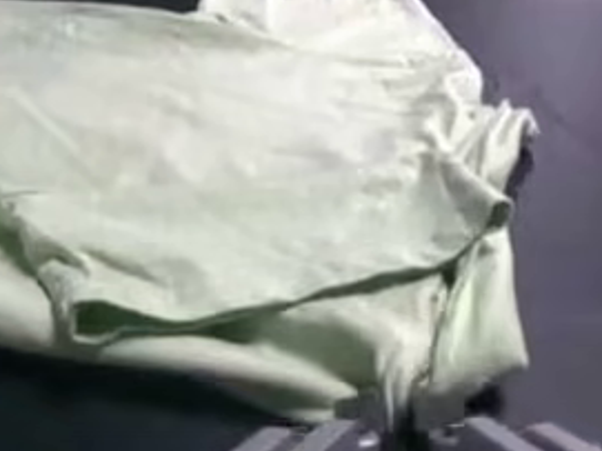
<question>For the log: distance between the spot at column 545, row 136 and the spot at column 565, row 129? (in inches)</question>
<answer>0.6</answer>
<question>Is the spot at column 545, row 136 nearer to the camera than the spot at column 12, row 389, or the other way round?</question>
<answer>spot at column 12, row 389</answer>
<question>What is the depth value of the spot at column 565, row 129? (in inches)</question>
<answer>15.9</answer>
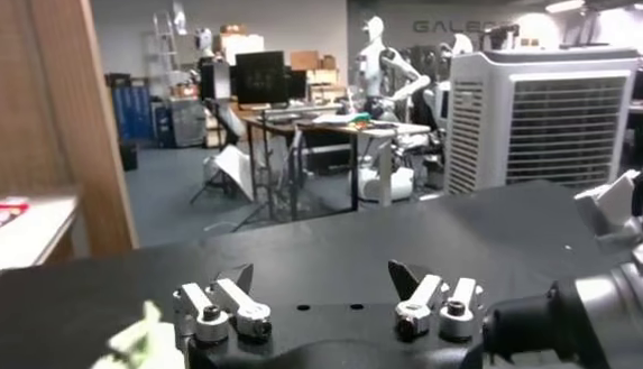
<question>For the log: distance between the spot at column 351, row 22 and the spot at column 8, row 225? (in inches)</question>
<answer>284.5</answer>
<question>Is the spot at column 365, row 263 nearer to the camera than the spot at column 466, row 160, or the other way round?</question>
<answer>spot at column 365, row 263</answer>
<question>What is the depth value of the spot at column 164, row 215? (in inches)</question>
<answer>123.1</answer>
